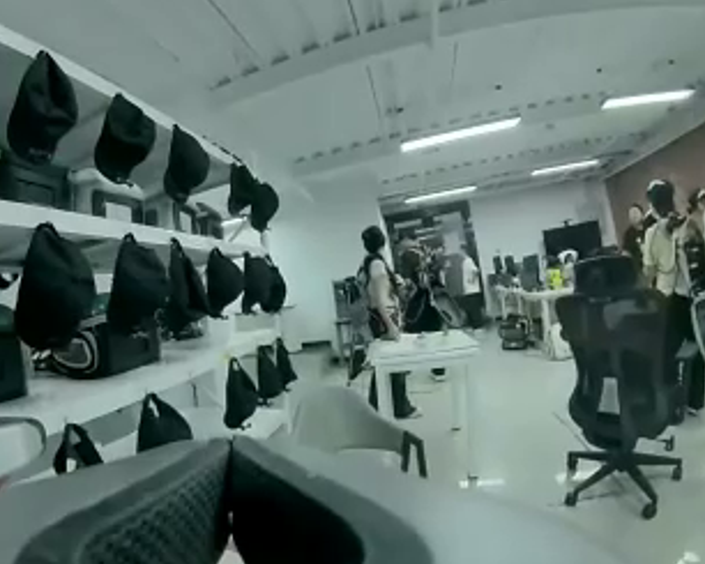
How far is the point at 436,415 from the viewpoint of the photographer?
9.897 ft

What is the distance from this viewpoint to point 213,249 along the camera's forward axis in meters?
1.16

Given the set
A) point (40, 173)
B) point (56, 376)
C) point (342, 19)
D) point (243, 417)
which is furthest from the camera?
point (342, 19)

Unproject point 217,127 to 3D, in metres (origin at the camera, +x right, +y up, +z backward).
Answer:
(-1.096, 1.355, -2.672)

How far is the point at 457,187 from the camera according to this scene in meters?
4.83

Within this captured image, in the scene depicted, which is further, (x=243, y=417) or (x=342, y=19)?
(x=342, y=19)

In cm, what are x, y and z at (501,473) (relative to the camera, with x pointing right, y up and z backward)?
(93.7, -110.9, -199.7)

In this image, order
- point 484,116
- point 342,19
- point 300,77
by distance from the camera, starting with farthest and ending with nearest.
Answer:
point 484,116
point 300,77
point 342,19

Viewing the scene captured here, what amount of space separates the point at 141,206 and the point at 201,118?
1.84m

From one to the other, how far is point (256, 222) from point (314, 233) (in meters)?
3.03

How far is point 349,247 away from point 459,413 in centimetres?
260.9

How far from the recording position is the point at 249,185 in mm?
1419

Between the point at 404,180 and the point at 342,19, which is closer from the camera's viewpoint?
the point at 342,19

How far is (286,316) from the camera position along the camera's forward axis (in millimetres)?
4647

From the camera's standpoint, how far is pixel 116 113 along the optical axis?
69.1 cm

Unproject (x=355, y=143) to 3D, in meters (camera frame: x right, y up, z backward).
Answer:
(0.100, 1.683, -4.188)

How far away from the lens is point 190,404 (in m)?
1.79

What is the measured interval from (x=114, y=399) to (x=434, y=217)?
4850mm

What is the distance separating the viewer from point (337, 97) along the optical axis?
3.01 m

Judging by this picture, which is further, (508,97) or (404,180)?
(404,180)

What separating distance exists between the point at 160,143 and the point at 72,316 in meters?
0.82

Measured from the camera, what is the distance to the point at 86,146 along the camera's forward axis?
0.90m

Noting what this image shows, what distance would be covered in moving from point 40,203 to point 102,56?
5.598 feet
